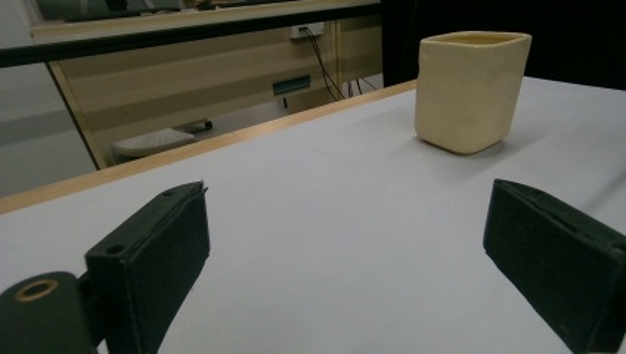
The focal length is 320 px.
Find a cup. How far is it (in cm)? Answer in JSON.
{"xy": [473, 62], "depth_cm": 28.3}
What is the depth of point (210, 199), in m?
0.300
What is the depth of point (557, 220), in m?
0.073
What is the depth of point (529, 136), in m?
0.362
